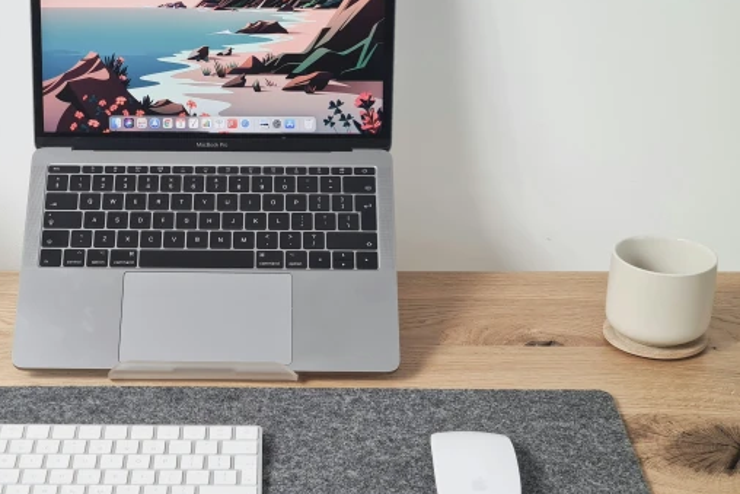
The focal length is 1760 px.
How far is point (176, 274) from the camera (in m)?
1.41
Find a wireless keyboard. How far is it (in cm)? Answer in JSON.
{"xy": [60, 474], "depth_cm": 124.3}
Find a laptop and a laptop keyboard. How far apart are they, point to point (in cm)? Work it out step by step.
Laptop: pixel (210, 134), depth ≈ 145.6 cm
Laptop keyboard: pixel (209, 217), depth ≈ 143.5 cm
Gap across the image ≈ 6.9 cm
Depth gap = 145.6 - 143.5 = 2.1 cm
Straight-line distance = sqrt(gap across the image^2 + depth gap^2) = sqrt(6.9^2 + 2.1^2) = 7.2 cm
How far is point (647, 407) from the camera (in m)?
1.33
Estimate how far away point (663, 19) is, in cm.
151.4
